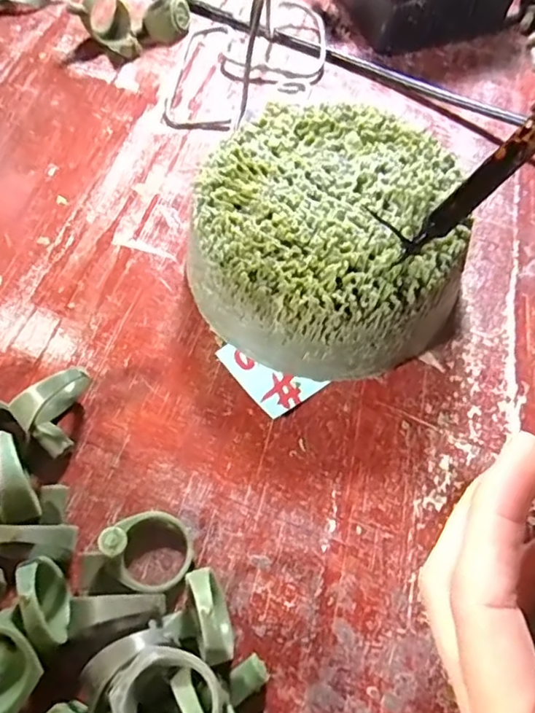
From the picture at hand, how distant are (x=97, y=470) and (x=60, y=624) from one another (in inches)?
2.00

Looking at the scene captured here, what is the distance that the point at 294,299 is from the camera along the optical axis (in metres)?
0.185

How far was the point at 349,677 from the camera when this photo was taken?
171 millimetres

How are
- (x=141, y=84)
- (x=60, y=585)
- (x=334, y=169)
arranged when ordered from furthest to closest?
(x=141, y=84) → (x=334, y=169) → (x=60, y=585)

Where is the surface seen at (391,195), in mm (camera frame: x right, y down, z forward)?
(44, -57, 198)

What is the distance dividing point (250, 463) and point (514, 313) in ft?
0.409

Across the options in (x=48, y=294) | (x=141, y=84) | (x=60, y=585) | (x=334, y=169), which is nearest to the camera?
(x=60, y=585)

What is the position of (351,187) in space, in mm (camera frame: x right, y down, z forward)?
(30, -60, 199)

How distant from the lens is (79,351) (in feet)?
0.723

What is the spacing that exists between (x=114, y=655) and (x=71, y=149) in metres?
0.223

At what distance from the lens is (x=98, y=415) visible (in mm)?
209

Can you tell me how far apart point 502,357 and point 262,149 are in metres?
0.124

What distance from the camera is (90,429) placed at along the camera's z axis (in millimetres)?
206

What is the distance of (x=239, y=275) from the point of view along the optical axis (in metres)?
0.191

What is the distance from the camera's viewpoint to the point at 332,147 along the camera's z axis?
21.0cm

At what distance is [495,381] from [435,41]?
0.200 meters

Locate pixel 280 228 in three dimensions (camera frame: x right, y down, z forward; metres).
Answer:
(0.004, -0.044, 0.191)

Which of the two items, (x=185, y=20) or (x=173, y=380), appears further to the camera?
(x=185, y=20)

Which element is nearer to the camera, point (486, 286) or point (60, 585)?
point (60, 585)

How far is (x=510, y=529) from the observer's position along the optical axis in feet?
0.443

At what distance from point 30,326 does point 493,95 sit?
0.254 meters

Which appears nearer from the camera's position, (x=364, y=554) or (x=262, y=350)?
(x=364, y=554)

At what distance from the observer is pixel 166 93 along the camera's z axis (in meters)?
0.287
